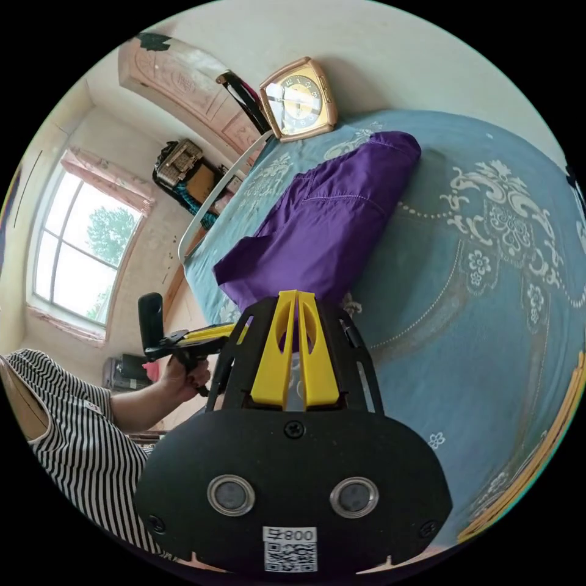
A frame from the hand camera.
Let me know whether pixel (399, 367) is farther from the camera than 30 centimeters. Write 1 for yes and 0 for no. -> 0
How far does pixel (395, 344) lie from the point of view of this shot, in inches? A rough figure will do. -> Estimated at 9 inches.
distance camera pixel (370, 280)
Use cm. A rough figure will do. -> It's about 30 centimeters away.
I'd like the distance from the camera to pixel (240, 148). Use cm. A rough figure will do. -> Estimated at 148 centimeters.
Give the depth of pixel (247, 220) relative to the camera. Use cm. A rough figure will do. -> Roughly 66 centimeters from the viewpoint.
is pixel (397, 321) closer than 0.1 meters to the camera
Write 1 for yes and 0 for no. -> 0
